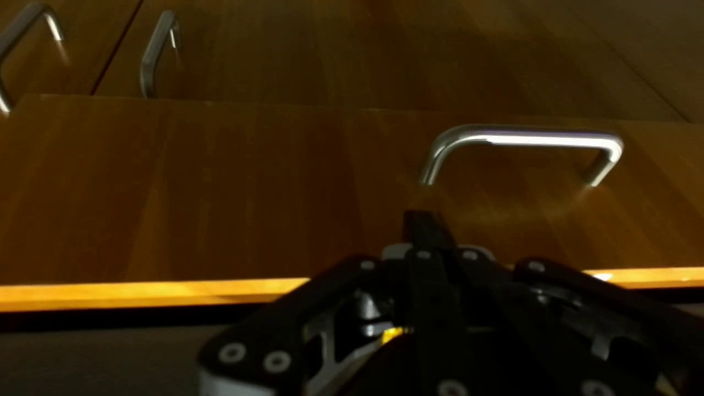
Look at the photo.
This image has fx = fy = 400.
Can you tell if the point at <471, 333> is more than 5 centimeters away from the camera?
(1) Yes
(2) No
1
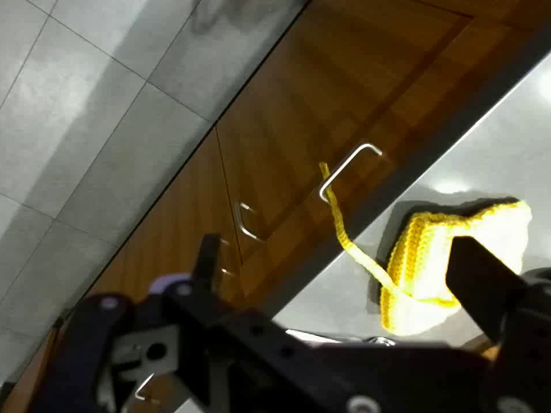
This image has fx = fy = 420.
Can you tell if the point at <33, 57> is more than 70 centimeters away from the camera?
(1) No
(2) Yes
2
